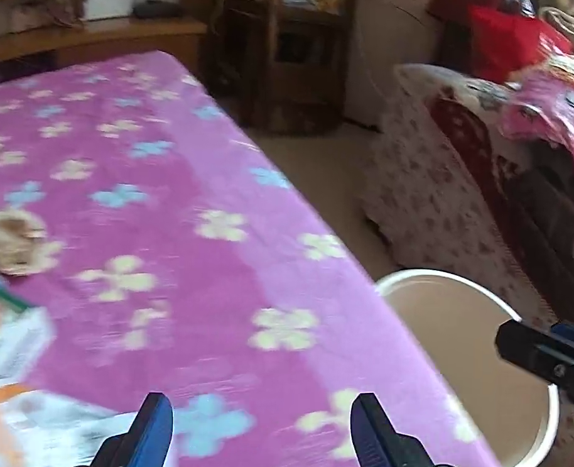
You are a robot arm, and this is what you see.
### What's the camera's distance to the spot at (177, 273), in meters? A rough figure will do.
Around 0.26 m.

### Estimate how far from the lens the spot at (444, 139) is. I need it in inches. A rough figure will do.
30 in or so.

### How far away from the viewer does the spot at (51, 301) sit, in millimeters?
216 mm, roughly.

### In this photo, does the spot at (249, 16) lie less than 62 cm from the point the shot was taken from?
no

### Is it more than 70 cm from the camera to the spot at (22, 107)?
no

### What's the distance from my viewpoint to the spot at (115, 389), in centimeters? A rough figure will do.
18 cm, roughly.

